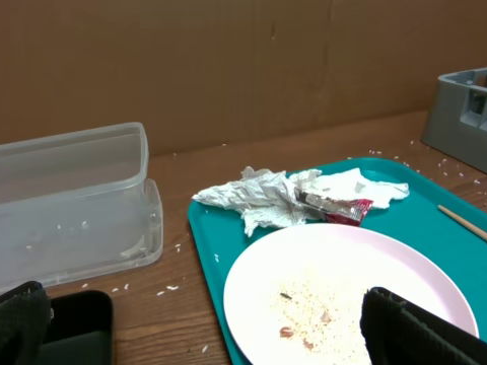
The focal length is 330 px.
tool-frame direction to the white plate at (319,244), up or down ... Down.
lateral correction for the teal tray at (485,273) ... Right.
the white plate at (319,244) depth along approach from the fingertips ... 19.9 centimetres.
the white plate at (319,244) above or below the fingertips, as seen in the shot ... Above.
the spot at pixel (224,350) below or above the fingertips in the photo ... Below.
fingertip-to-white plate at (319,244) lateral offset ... Right: 11.3 centimetres.
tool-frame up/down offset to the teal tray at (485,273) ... Down: 13.1 centimetres.
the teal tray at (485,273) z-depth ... 29.6 centimetres.
